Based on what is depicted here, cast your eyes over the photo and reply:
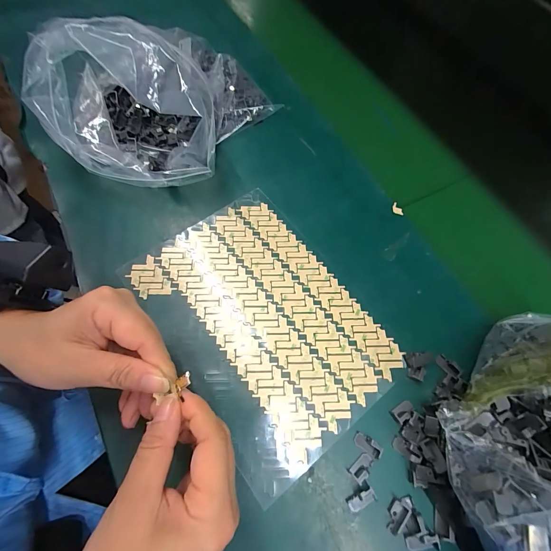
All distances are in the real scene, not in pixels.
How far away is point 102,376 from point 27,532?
139 mm

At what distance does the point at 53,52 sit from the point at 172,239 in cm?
21.1

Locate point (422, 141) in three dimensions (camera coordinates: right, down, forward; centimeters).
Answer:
(19.9, -18.1, 39.9)

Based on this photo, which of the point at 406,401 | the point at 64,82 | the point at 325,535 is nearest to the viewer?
the point at 325,535

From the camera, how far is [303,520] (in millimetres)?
221

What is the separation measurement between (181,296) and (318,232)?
0.521 ft

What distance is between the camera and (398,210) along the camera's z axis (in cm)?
33.7

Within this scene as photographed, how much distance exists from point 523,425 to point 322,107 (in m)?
0.41

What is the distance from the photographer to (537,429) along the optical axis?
0.633ft

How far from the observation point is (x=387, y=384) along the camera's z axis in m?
0.26

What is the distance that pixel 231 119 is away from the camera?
1.214ft

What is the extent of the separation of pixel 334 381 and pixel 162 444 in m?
0.15

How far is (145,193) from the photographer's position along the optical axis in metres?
0.34

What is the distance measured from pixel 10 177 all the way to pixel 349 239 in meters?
0.74

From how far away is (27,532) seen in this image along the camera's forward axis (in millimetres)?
202

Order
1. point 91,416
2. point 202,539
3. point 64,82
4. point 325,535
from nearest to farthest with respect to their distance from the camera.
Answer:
1. point 202,539
2. point 325,535
3. point 91,416
4. point 64,82

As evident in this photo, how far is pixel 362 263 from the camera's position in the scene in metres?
0.31

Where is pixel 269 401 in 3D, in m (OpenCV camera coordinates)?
(-0.006, 0.108, 0.253)

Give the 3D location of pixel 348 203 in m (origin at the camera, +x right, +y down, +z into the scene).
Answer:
(0.084, -0.084, 0.340)

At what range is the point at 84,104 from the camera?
34.2cm

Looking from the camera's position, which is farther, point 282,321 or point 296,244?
point 296,244

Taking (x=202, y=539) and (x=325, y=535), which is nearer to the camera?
(x=202, y=539)
